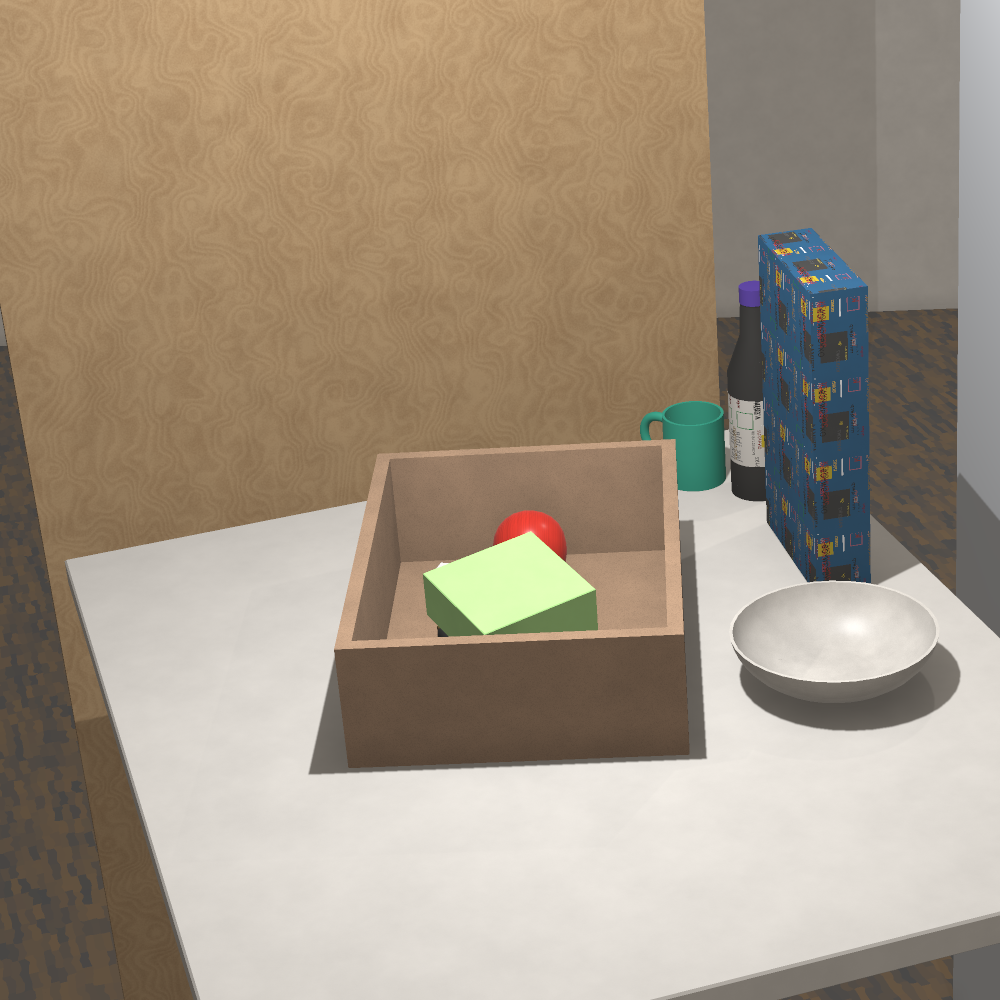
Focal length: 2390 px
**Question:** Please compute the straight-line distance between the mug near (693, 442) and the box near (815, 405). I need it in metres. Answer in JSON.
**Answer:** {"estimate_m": 0.31}

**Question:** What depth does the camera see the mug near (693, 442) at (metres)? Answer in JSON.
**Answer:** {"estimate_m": 2.53}

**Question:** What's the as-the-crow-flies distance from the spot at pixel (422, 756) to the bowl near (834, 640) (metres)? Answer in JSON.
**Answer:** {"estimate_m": 0.41}

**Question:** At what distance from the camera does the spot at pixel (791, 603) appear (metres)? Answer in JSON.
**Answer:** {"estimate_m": 2.24}

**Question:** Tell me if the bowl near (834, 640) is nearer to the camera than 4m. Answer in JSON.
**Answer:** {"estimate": true}

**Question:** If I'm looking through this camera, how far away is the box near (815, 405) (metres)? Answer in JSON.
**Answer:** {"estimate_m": 2.23}

